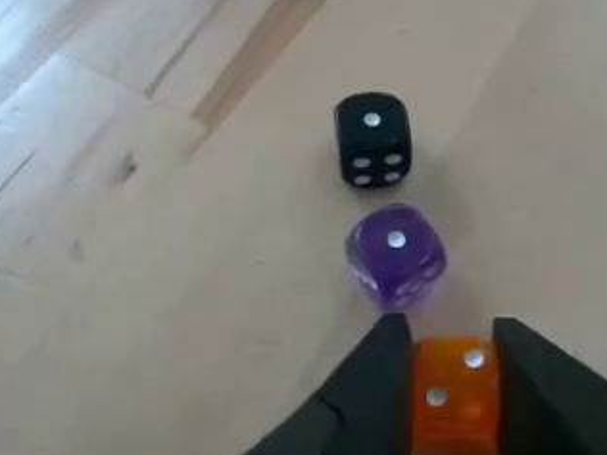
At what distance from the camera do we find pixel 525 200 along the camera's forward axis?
0.365ft

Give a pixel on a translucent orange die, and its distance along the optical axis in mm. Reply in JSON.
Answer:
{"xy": [450, 400], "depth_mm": 89}

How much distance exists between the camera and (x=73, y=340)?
10.8 centimetres

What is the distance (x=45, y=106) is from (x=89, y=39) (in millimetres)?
18

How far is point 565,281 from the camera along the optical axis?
10.4 centimetres

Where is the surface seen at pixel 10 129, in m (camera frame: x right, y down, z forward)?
(-0.055, -0.019, 0.128)

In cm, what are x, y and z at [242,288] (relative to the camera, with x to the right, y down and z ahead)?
(-1.0, 1.1, 10.9)

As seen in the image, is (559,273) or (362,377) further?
(559,273)

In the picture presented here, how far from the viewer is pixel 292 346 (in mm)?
104

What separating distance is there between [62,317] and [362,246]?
0.05 metres

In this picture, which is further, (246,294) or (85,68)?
(85,68)

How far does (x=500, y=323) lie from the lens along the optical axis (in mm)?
98

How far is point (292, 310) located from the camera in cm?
10.6

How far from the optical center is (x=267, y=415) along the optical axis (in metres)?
0.10

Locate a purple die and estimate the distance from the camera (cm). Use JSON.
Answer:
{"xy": [398, 258], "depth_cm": 9.8}

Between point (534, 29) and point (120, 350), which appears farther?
point (534, 29)

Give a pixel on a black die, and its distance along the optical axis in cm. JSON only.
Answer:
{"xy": [373, 141], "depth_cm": 10.9}

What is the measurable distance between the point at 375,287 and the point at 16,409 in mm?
60

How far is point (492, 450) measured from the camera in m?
0.09

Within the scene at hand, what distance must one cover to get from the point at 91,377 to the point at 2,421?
0.047 ft
